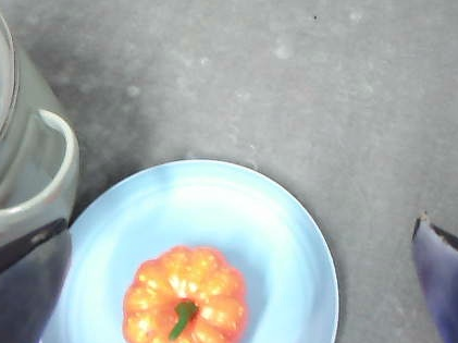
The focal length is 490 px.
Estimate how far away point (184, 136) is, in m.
0.425
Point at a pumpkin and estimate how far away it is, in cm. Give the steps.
Position in the image: (185, 307)
Endpoints: (123, 311), (246, 311)
Size in pixels = 246 - 123 = 123 px
Actual size: about 7.5 cm
Depth = focal length * actual size / size in pixels = 490 * 7.5 / 123 = 29.9 cm
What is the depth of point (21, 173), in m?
0.281
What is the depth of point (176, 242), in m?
0.374
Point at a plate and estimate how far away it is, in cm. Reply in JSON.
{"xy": [213, 204], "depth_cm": 38.6}
